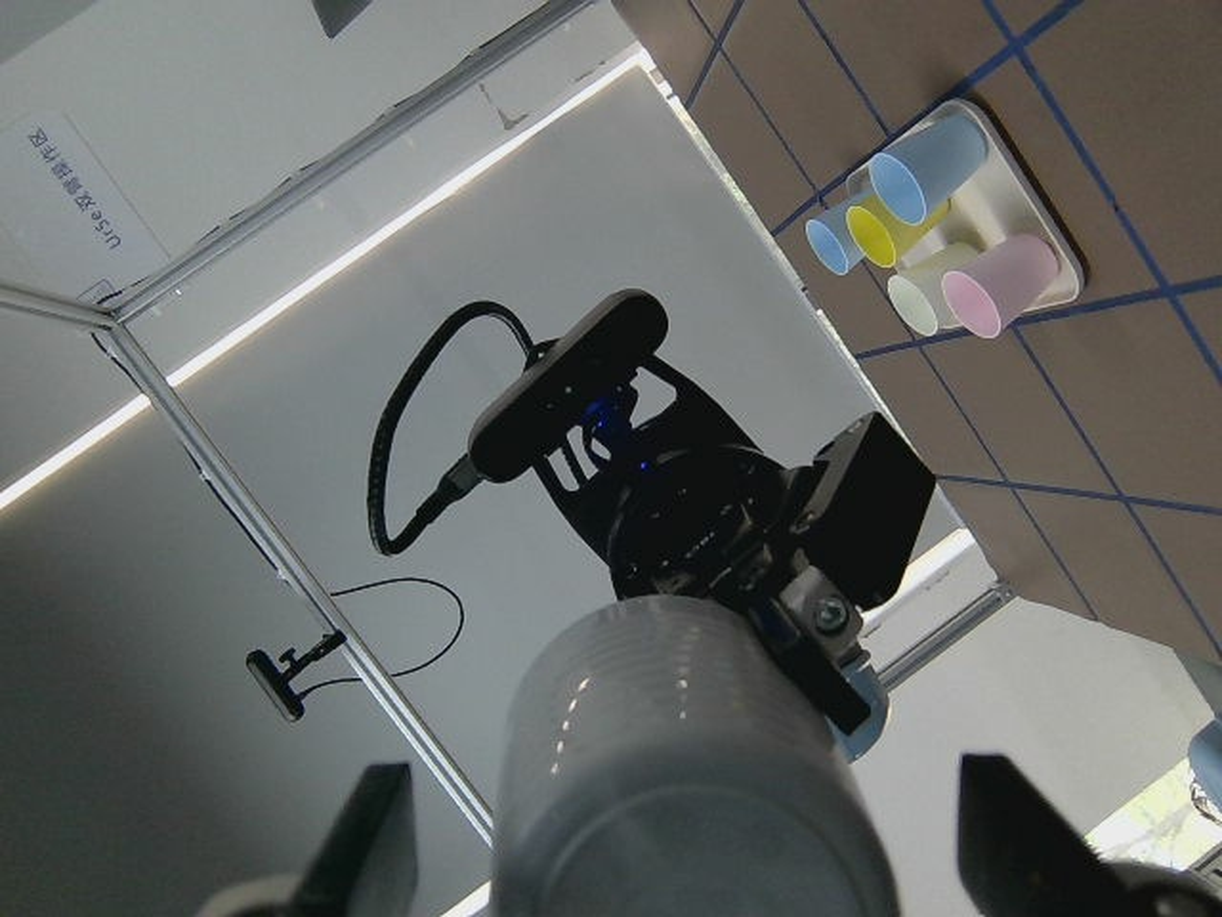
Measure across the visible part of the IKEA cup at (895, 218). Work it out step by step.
Actual size ≈ 6.6 cm
Opposite edges: (872, 195), (916, 240)
Size in pixels = sqrt((916 - 872)^2 + (240 - 195)^2) = 63 px
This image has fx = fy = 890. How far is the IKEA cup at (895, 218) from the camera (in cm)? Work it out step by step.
Depth = focal length * actual size / size in pixels = 890 * 6.6 / 63 = 93.2 cm
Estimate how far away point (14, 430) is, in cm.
218.3
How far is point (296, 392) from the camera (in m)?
2.296
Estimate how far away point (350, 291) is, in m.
2.286
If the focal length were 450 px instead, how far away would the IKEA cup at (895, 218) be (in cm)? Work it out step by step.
Depth = focal length * actual size / size in pixels = 450 * 6.6 / 63 = 47.1 cm
